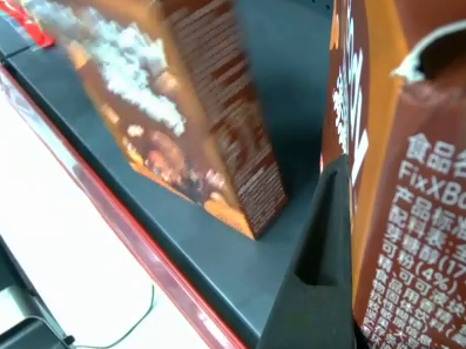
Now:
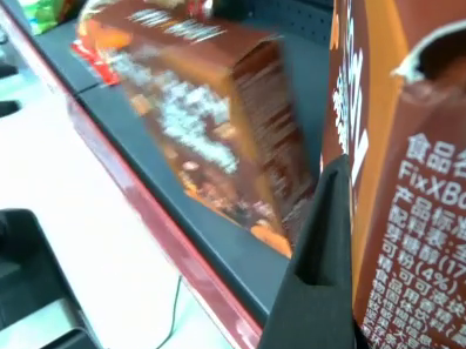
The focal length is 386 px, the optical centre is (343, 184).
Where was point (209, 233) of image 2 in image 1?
[161, 213]
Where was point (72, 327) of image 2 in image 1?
[26, 315]
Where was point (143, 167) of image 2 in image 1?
[86, 142]
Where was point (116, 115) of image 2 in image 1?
[53, 83]
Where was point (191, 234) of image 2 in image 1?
[143, 215]
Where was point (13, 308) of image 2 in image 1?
out of view
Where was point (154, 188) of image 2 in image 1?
[99, 165]
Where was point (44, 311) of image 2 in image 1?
out of view
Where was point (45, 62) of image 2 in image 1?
out of view
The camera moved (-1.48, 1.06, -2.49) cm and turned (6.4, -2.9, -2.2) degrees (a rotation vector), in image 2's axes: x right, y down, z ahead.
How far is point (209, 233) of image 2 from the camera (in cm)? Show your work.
Same point in image 1: (161, 213)
Lens distortion: small
Corrected for the turn = (161, 213) rotated by (-6.4, 2.9, 2.2) degrees = (180, 249)
Parallax in x = 180 - 209 = -29 px
Pixels from centre = 180 - 343 = -163 px
Depth = (focal length * move right - pixels from centre * move ahead) / parallax = (386 * (-1.48) - (-163) * (-2.49)) / (-29) = (-571.28 - 405.87) / (-29) = -977.15 / (-29) = 33.7 cm
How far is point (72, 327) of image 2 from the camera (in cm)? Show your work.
Same point in image 1: (26, 315)
Lens distortion: small
Corrected for the turn = (26, 315) rotated by (-6.4, 2.9, 2.2) degrees = (39, 347)
Parallax in x = 39 - 72 = -33 px
Pixels from centre = 39 - 343 = -304 px
Depth = (focal length * move right - pixels from centre * move ahead) / parallax = (386 * (-1.48) - (-304) * (-2.49)) / (-33) = (-571.28 - 756.96) / (-33) = -1328.24 / (-33) = 40.2 cm
